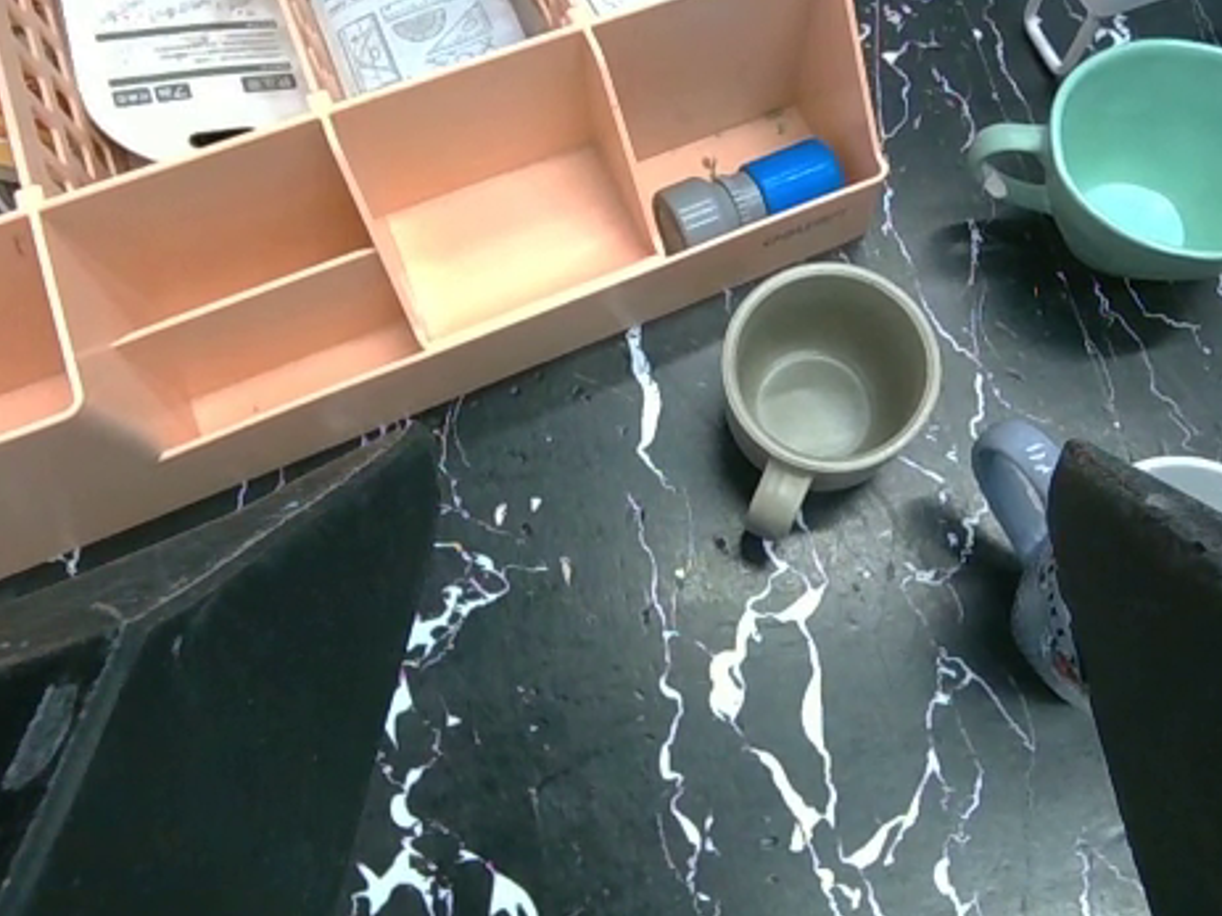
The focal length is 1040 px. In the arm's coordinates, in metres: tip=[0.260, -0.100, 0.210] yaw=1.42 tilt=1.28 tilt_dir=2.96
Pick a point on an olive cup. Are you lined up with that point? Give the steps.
Olive cup: at (827, 378)
Spot straight below the gripper: (697, 628)
Offset right in the image ≈ 0.042 m
Offset up in the image ≈ 0.082 m
Image right, in the arm's axes = (cos(yaw), sin(yaw)) = (cos(1.42), sin(1.42)) = (0.150, 0.989)
Image up, in the arm's axes = (-sin(yaw), cos(yaw)) = (-0.989, 0.150)
Move = offset right · image right + offset up · image up = 0.042 · (0.150, 0.989) + 0.082 · (-0.989, 0.150) = (-0.075, 0.054) m
New position = tip + move = (0.260, -0.100) + (-0.075, 0.054) = (0.185, -0.046) m
Length of the move = √((-0.075)² + 0.054²) = 0.092 m
Lined up (within 0.02 m)? 0.092 ≥ 0.02, so no
